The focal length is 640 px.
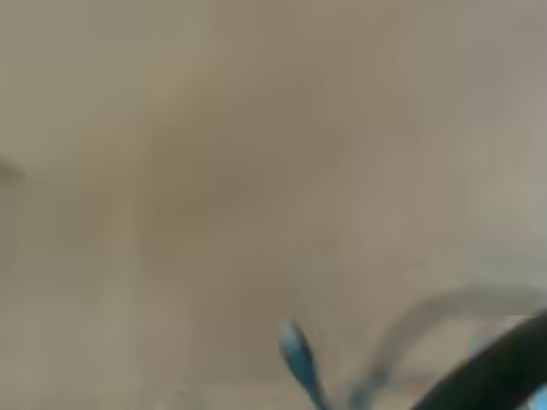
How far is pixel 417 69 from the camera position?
40.0 cm

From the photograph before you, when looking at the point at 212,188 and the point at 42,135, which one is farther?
the point at 42,135

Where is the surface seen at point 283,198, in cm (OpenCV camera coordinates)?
(0.6, -0.5, 46.6)

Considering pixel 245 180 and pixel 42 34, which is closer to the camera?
pixel 245 180

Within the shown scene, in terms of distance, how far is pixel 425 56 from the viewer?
15.68 inches

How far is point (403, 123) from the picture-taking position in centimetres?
40.0

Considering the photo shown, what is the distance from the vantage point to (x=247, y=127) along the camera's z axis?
1.694 ft

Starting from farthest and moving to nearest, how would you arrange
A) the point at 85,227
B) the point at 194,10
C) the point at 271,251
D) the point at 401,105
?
the point at 85,227, the point at 194,10, the point at 271,251, the point at 401,105

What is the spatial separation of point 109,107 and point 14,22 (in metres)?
0.138

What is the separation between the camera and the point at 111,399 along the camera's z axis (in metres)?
0.587

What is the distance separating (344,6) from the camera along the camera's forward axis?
1.509ft

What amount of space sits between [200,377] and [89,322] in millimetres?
205

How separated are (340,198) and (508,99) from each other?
12.0 cm

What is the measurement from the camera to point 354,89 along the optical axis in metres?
0.436

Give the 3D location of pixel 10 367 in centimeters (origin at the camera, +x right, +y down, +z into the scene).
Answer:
(-33.8, 20.9, 78.8)

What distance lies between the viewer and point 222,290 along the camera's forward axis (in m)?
0.497

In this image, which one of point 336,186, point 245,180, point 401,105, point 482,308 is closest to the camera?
point 482,308

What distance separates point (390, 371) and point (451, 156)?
0.413 feet

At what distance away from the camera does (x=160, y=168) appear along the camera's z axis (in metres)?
0.603

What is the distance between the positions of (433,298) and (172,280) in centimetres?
25.9

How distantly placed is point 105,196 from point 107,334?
0.153 m

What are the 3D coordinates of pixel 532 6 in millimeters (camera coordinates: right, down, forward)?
(134, -104, 353)
